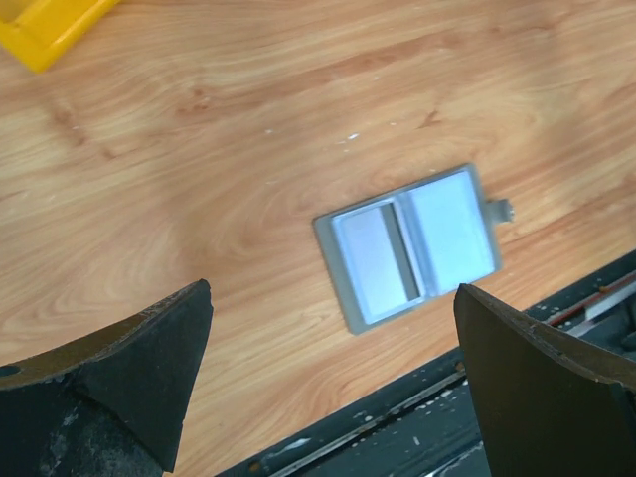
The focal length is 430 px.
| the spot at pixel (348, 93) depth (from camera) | 35.5 cm |
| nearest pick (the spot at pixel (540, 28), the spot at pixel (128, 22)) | the spot at pixel (128, 22) |
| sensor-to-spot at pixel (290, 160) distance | 34.5 cm |
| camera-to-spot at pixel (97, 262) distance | 31.1 cm |
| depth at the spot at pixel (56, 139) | 30.2 cm |
